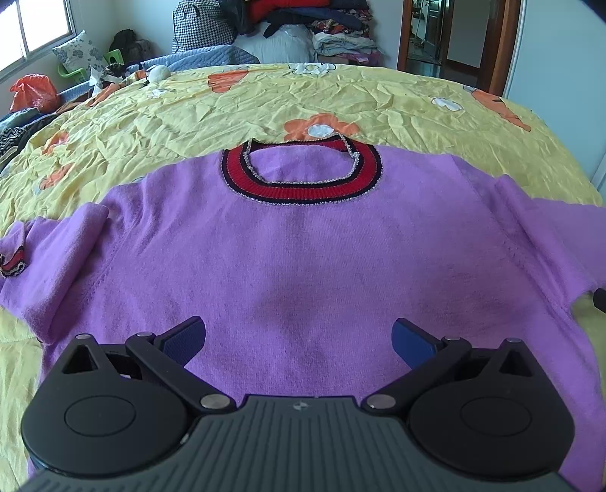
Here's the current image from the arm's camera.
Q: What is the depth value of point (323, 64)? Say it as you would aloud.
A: fifty-three centimetres
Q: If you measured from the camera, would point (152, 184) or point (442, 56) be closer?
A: point (152, 184)
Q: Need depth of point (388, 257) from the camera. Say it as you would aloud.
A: twenty centimetres
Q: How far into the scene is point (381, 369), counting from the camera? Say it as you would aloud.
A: sixteen centimetres
